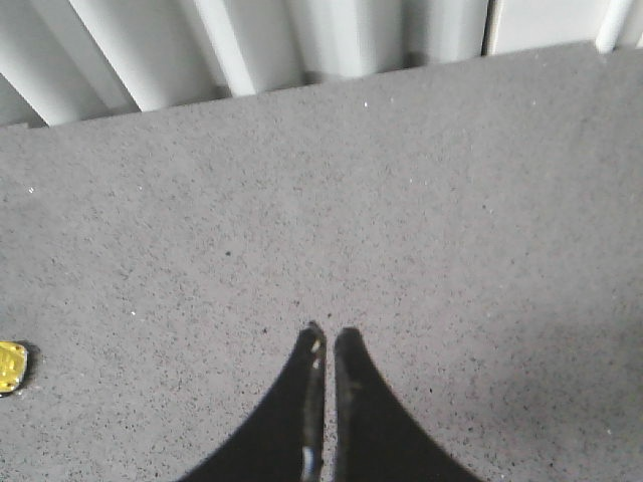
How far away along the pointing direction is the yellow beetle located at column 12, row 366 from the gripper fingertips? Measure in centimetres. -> Approx. 27.8cm.
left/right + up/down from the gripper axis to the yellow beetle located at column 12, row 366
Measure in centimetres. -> It's 27.6cm left and 19.8cm down.
